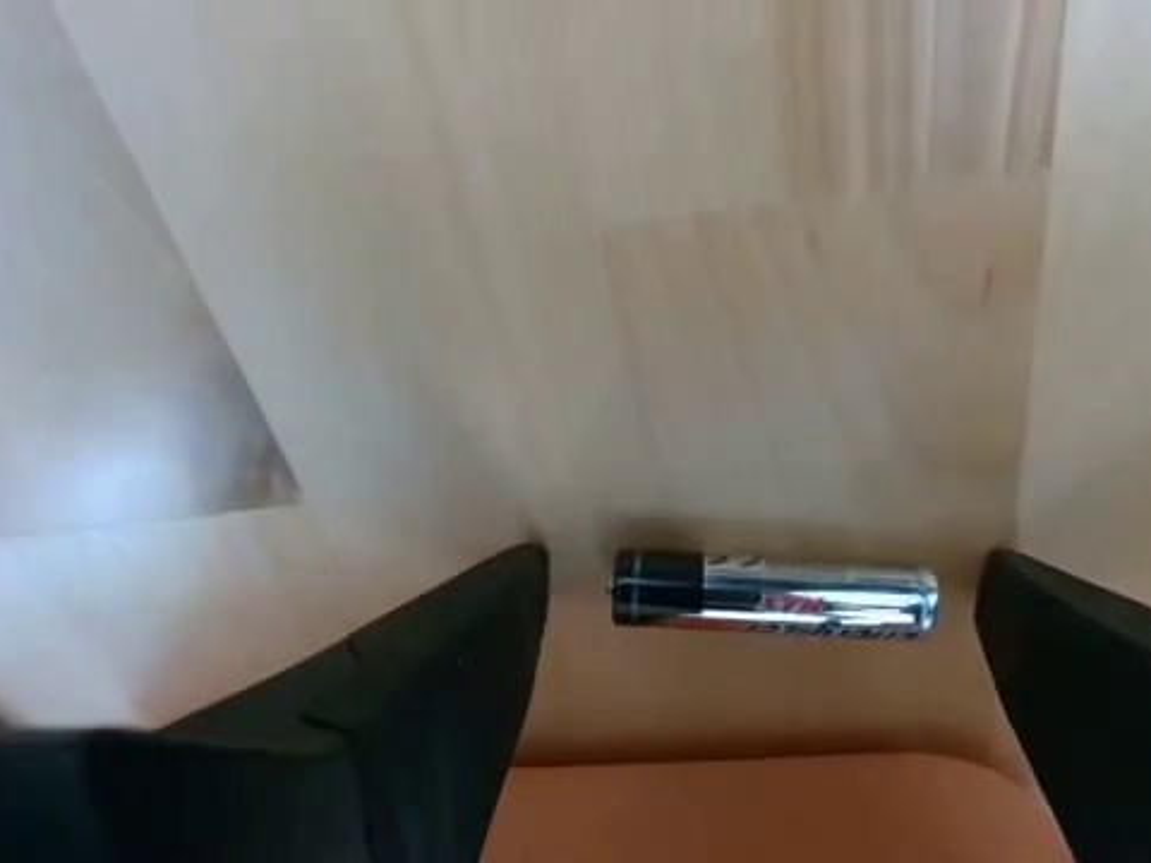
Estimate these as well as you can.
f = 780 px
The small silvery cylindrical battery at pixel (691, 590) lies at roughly 0.097 m from the camera.
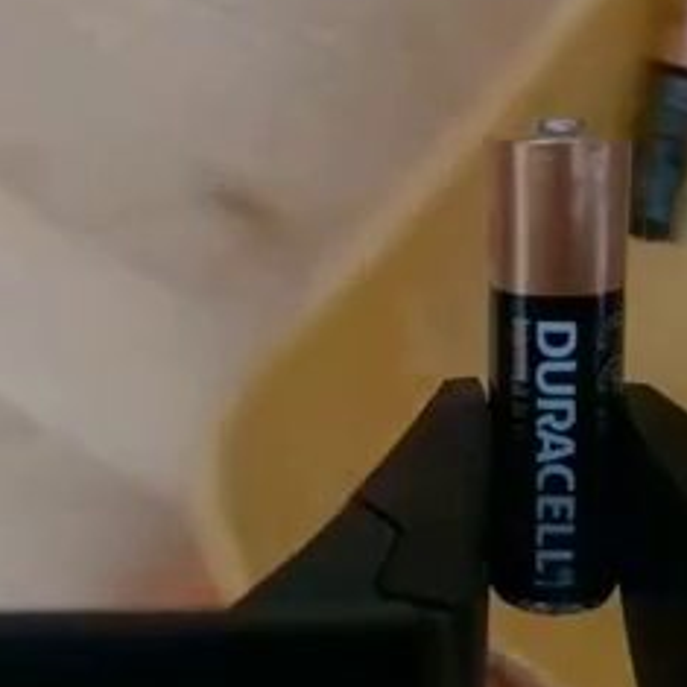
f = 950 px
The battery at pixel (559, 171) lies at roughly 0.088 m from the camera.
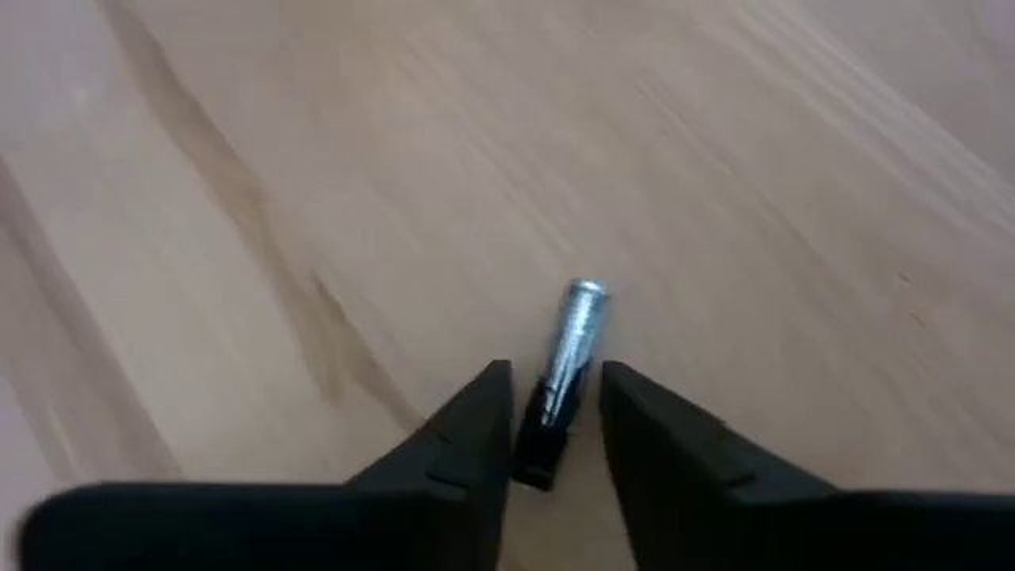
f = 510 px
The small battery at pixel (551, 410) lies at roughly 0.107 m from the camera.
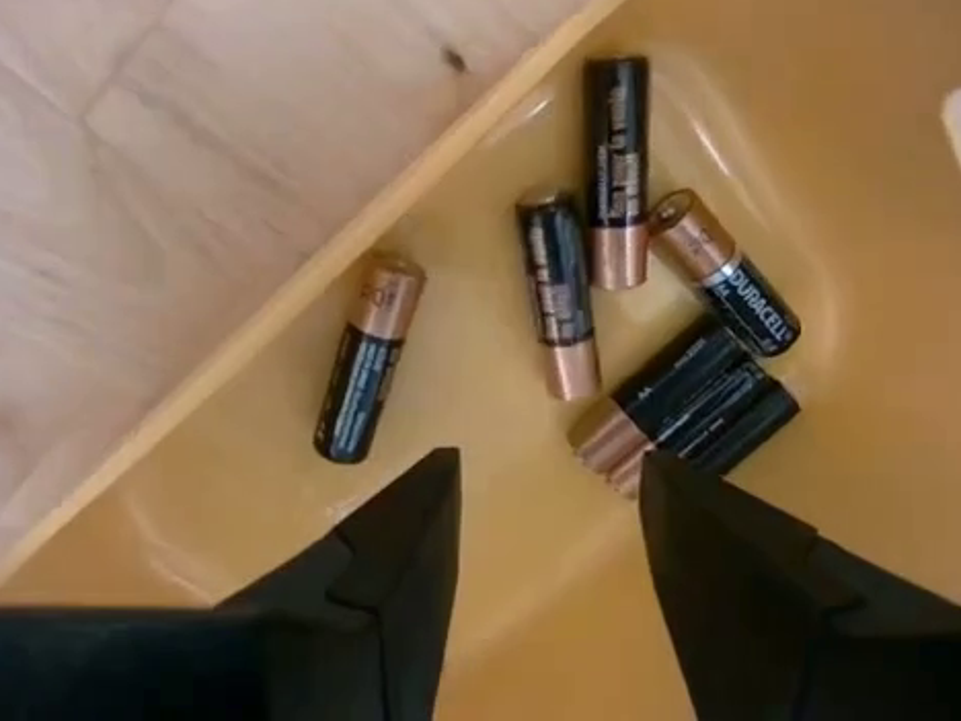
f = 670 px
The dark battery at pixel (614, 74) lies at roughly 0.132 m from the camera.
